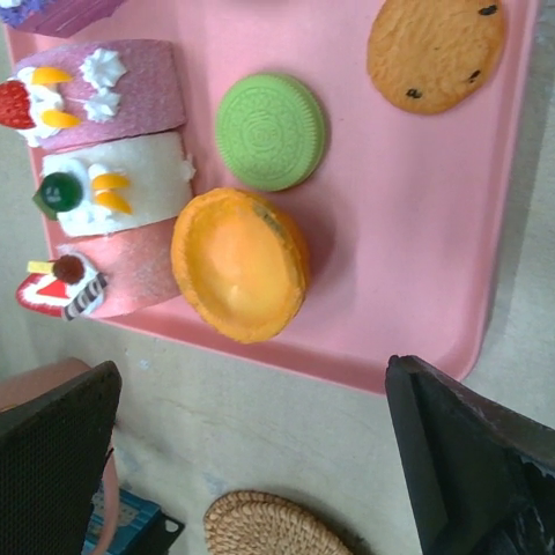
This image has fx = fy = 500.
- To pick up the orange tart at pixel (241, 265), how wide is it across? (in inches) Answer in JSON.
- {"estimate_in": 2.4}
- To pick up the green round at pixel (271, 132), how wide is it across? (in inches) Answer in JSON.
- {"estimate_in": 1.8}
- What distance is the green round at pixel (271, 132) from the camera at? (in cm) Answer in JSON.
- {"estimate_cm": 18.8}
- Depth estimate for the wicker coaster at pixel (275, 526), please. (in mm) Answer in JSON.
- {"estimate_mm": 267}
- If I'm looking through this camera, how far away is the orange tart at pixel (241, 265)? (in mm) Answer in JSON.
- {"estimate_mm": 201}
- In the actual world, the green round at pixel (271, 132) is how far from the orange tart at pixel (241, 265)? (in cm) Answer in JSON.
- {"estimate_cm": 5.3}
